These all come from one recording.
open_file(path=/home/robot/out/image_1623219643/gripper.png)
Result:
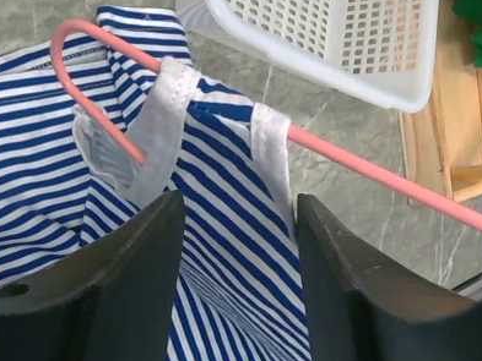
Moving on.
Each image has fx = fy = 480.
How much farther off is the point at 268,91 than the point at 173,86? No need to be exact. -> about 312 mm
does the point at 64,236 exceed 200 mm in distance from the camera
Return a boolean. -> true
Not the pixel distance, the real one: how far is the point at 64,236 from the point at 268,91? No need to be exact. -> about 229 mm
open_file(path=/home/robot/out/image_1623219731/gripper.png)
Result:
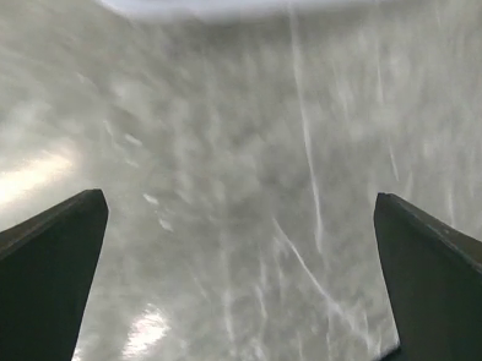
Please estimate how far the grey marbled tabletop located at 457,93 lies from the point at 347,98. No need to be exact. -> about 109 mm
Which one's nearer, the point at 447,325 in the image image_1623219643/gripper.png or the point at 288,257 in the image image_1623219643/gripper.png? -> the point at 447,325 in the image image_1623219643/gripper.png
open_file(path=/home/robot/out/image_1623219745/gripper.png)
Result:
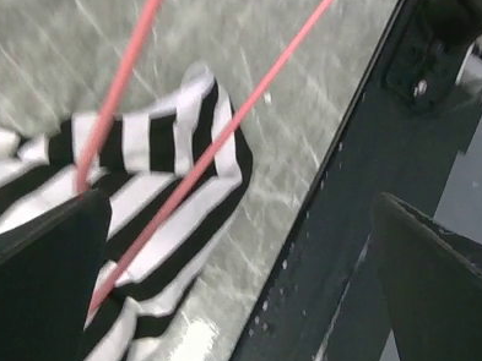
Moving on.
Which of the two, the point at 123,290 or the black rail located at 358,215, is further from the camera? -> the black rail located at 358,215
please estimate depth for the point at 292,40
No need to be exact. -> about 454 mm
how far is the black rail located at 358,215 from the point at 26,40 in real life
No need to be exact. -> about 330 mm
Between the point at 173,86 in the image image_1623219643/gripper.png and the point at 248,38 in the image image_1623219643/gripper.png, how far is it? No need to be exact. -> about 174 mm
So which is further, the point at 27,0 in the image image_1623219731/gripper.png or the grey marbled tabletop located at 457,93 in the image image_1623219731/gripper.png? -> the grey marbled tabletop located at 457,93 in the image image_1623219731/gripper.png
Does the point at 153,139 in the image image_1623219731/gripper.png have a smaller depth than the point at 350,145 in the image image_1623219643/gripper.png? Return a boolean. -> true
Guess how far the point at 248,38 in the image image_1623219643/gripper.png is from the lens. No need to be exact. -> about 304 mm
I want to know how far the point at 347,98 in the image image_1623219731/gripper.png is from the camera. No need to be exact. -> about 406 mm
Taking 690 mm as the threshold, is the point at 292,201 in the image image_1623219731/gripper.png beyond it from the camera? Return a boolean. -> false
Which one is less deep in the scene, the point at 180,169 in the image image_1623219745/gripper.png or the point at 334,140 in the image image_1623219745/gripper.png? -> the point at 180,169 in the image image_1623219745/gripper.png
